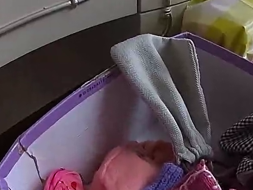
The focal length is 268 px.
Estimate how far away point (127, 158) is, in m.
0.26
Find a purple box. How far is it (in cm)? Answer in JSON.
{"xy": [22, 150], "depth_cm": 19.1}
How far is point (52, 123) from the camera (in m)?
0.21
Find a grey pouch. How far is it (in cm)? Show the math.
Position in the image: (162, 89)
Edge pixels: (141, 35), (210, 142)
Apparent size = sqrt((210 - 141)**2 + (142 - 35)**2) = 127 px
Physical size ~ 12.7 cm
Distance = focal length * physical size / apparent size = 268 * 12.7 / 127 = 26.8 cm
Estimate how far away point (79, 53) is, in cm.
33.1
